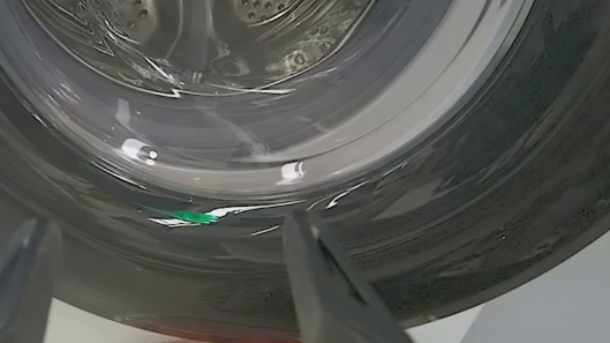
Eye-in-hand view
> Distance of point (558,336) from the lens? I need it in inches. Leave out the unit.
30.2
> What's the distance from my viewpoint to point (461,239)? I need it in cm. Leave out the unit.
36.0
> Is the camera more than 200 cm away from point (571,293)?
no
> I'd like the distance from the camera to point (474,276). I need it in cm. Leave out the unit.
36.0
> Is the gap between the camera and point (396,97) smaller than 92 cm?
yes
